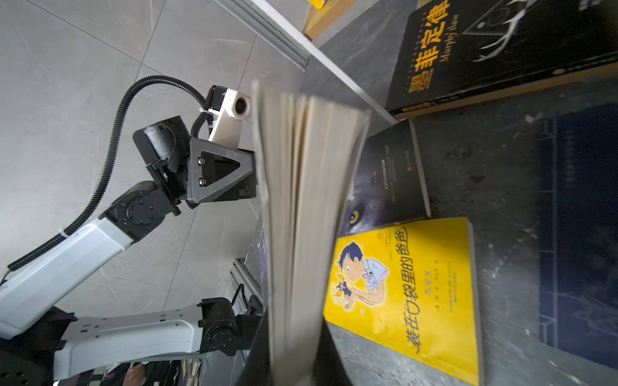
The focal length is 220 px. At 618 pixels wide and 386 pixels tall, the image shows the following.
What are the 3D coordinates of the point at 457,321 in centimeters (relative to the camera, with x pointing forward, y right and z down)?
(20.9, 15.7, 11.5)

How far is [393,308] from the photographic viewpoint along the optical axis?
0.262m

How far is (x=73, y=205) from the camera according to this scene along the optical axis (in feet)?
1.790

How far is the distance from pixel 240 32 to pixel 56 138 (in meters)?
0.573

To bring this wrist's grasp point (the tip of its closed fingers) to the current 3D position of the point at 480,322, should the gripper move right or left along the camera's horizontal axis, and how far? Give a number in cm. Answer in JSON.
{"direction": "right", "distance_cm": 17.9}

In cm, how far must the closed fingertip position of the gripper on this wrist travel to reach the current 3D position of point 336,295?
27.1

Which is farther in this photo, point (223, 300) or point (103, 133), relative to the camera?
point (103, 133)

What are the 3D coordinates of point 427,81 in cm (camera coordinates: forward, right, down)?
(27.3, 16.7, -13.3)

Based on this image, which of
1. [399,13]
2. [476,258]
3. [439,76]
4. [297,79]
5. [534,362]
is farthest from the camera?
[297,79]

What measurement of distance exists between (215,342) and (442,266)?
39.5cm

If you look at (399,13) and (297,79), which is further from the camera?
(297,79)

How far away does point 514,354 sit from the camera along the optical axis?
0.185 meters

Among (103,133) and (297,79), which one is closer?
(103,133)

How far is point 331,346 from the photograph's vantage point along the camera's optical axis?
0.225ft

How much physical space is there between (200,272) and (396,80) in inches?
28.97

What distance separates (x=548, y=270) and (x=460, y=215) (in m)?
0.079

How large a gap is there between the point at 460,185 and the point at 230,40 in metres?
0.747

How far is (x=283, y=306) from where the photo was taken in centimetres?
6.1

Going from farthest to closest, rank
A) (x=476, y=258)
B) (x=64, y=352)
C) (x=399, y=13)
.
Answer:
(x=399, y=13) > (x=64, y=352) > (x=476, y=258)

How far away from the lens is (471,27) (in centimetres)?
24.5

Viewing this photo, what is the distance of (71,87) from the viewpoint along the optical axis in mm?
526

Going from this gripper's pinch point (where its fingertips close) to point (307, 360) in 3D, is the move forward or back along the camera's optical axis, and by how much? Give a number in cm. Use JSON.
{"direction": "back", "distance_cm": 2.9}

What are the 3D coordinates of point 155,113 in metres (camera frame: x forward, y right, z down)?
(0.615, -0.394, -0.213)

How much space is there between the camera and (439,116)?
300 mm

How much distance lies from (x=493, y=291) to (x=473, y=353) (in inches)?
2.22

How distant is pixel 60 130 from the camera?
0.522 metres

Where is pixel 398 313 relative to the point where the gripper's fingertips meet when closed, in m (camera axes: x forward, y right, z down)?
(0.161, 0.124, 0.082)
